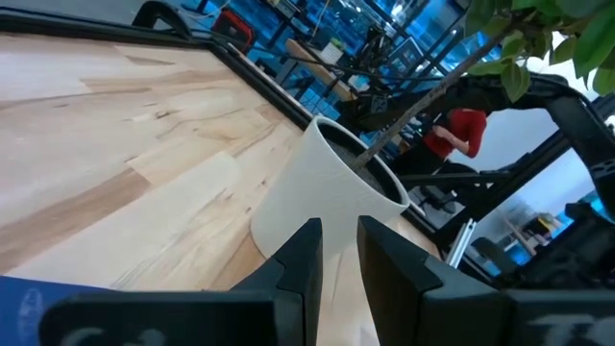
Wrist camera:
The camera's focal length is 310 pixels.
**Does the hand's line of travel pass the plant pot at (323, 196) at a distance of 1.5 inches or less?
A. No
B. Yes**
A

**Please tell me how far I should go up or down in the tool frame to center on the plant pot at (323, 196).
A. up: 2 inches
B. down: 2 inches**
B

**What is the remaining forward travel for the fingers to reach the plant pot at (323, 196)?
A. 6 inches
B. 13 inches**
A

